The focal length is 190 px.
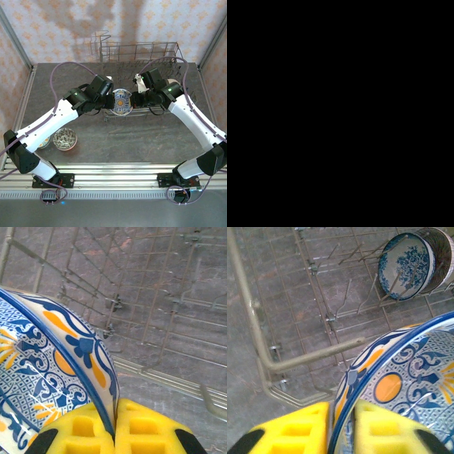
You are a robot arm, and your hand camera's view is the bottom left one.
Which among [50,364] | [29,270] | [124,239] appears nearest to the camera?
[50,364]

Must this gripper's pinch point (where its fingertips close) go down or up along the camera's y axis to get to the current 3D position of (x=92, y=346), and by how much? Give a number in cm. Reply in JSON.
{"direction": "up", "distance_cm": 3.2}

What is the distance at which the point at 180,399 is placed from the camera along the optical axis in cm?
30.2

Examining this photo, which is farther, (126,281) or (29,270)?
(29,270)

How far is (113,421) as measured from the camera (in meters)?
0.068

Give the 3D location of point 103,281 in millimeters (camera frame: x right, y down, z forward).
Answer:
(-20, -121, 375)

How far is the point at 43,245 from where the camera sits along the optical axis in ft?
1.461

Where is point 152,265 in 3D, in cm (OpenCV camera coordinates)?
(7.2, -13.9, 34.0)

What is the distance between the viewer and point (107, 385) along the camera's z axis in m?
0.074

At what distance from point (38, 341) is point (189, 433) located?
0.109 meters

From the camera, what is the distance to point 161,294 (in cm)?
32.9

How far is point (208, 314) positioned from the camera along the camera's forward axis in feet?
0.976

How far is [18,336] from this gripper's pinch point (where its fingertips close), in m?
0.084

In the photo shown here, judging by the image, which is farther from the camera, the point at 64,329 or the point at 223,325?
the point at 223,325

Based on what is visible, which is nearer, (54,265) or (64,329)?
(64,329)

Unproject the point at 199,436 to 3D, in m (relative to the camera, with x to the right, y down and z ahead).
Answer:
(0.134, 0.150, 0.287)

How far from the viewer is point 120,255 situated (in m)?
0.366

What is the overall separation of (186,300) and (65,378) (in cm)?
23.6

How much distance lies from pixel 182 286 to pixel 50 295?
11.13 inches

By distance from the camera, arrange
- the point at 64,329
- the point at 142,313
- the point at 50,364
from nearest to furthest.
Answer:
1. the point at 64,329
2. the point at 50,364
3. the point at 142,313

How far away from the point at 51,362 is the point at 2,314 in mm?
45

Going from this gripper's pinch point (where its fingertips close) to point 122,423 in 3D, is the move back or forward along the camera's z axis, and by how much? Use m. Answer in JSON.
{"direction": "back", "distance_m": 0.026}

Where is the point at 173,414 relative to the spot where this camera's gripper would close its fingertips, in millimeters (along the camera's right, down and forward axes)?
(97, 87, 210)

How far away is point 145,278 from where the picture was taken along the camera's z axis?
13.54 inches

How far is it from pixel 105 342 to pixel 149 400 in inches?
5.27

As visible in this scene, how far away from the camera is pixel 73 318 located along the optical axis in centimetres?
8.1

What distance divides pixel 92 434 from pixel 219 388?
10.88 inches
